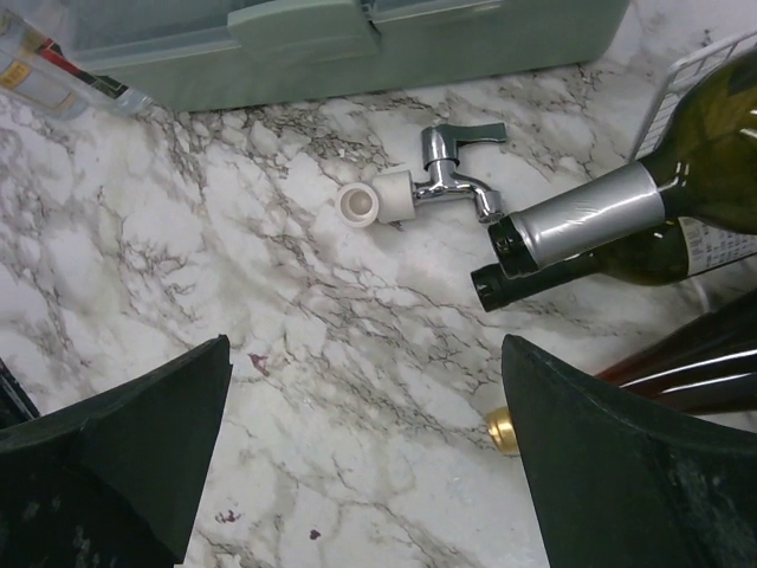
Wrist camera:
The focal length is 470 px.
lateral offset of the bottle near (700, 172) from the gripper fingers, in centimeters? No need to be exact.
13 right
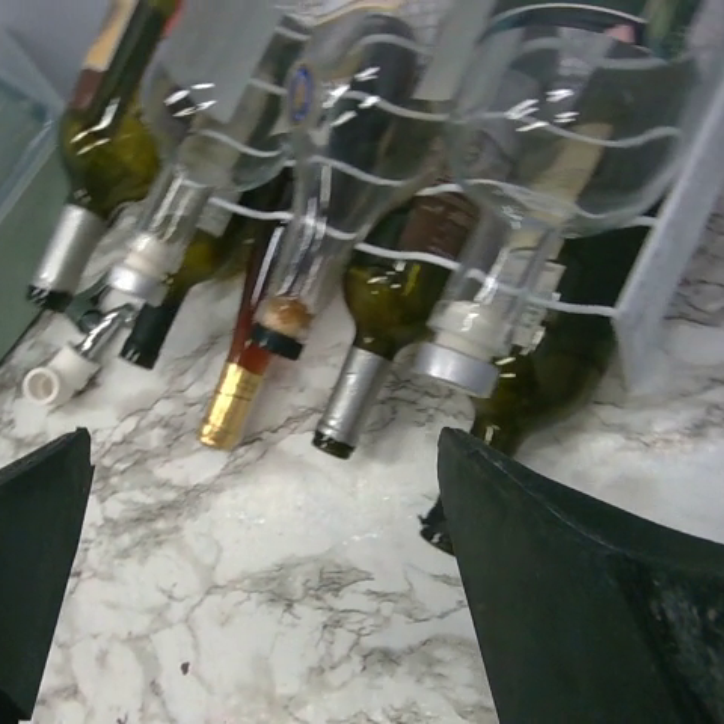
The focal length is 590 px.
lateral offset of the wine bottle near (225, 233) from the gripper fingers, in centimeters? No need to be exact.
4 left
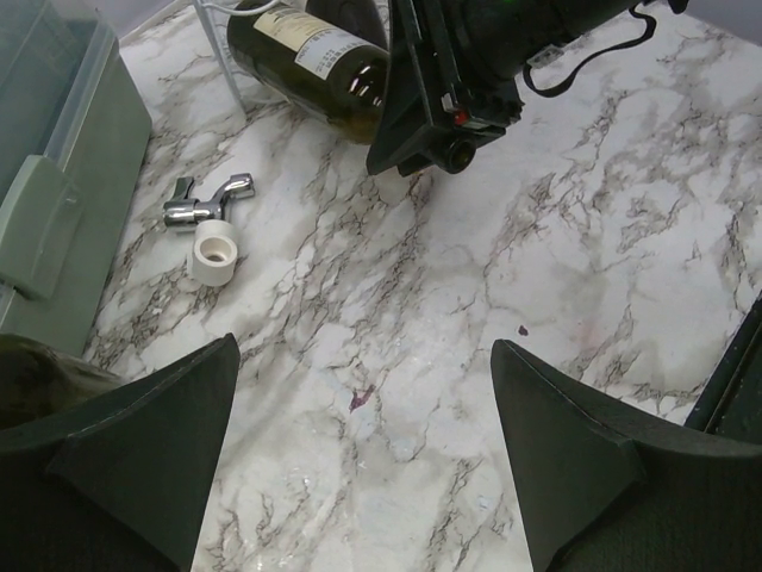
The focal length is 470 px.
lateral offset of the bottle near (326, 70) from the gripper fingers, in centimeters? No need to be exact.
4 left
